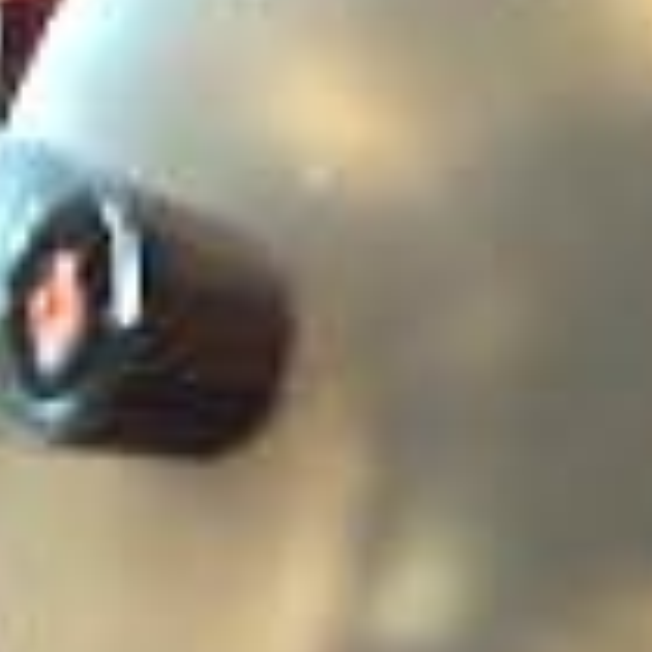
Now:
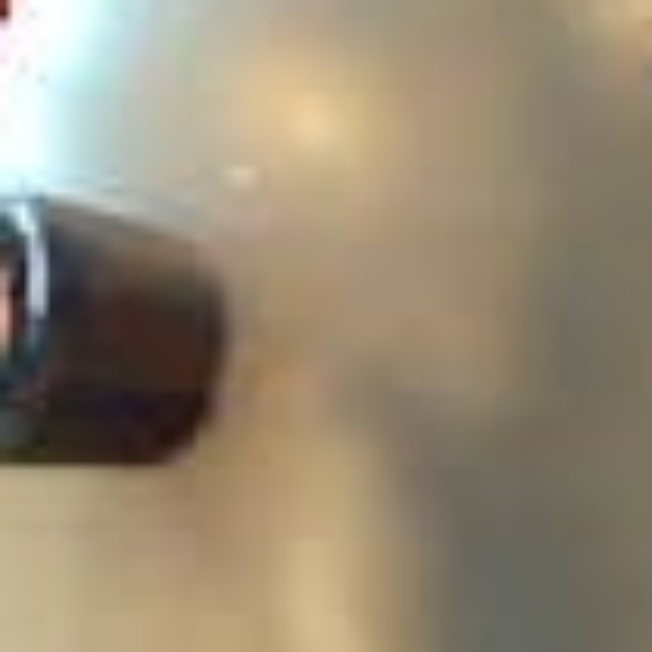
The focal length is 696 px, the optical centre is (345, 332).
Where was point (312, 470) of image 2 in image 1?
[352, 471]
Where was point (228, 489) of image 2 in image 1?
[268, 486]
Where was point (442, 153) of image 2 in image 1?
[507, 168]
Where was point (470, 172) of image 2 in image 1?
[534, 189]
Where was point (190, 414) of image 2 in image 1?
[250, 410]
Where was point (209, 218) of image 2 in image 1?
[281, 216]
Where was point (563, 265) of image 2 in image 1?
[622, 285]
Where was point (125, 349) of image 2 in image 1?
[181, 339]
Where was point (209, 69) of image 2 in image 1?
[269, 68]
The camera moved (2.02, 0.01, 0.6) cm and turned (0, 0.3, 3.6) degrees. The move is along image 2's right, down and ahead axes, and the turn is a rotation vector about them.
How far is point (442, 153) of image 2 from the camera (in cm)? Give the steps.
Same point in image 1: (507, 168)
Lens distortion: small
Without the rotation = (507, 168) rotated by (0, -0.3, -3.6) degrees = (493, 158)
Parallax in x = 493 - 442 = 51 px
Pixels from centre = 493 - 345 = 148 px
Depth = (focal length * move right - pixels from centre * move ahead) / parallax = (696 * 2.02 - 148 * 0.6) / 51 = (1405.92 - 88.8) / 51 = 1317.12 / 51 = 25.8 cm
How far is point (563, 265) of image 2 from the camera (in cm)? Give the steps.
Same point in image 1: (622, 285)
Lens distortion: too large to triangulate
Estimated depth ≈ 21.7 cm
